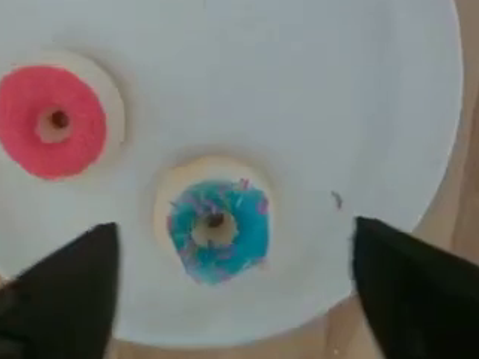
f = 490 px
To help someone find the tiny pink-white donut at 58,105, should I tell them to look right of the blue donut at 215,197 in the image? no
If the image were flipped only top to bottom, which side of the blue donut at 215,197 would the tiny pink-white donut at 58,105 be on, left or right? left
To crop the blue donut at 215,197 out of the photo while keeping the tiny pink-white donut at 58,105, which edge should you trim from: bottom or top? bottom
